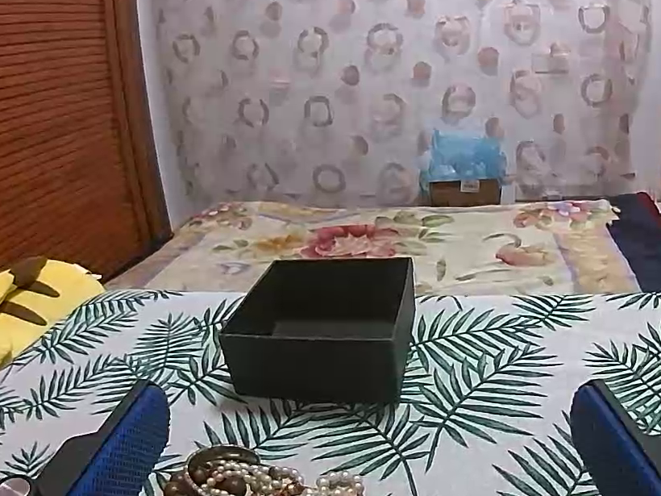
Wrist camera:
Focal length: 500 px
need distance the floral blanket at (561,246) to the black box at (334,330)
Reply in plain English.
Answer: Straight-line distance, the floral blanket at (561,246) to the black box at (334,330): 963 mm.
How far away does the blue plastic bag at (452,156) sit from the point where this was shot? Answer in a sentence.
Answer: In camera coordinates, the blue plastic bag at (452,156) has a depth of 2144 mm.
